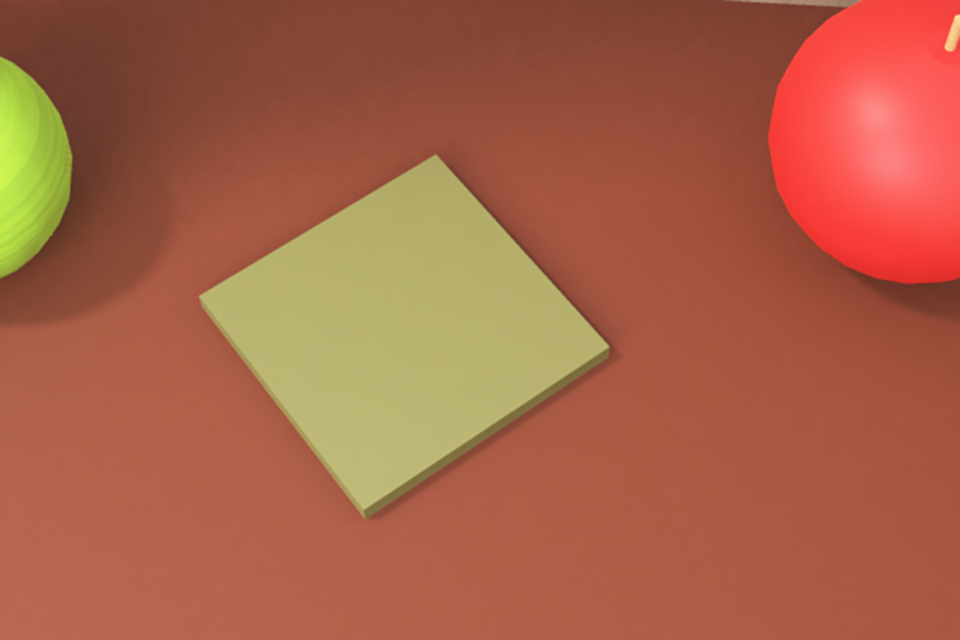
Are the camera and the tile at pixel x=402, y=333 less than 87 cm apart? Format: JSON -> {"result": true}
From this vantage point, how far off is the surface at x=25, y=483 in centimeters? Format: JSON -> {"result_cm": 42.8}
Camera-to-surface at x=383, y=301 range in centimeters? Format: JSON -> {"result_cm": 44.8}
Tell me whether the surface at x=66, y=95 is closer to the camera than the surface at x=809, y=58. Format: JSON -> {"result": false}
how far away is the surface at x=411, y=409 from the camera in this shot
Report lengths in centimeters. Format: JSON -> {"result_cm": 43.1}
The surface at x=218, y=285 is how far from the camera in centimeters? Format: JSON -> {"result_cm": 45.1}
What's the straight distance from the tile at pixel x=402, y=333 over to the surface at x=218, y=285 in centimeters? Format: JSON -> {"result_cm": 5.2}
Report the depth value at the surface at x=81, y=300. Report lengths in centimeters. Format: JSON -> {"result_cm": 45.6}
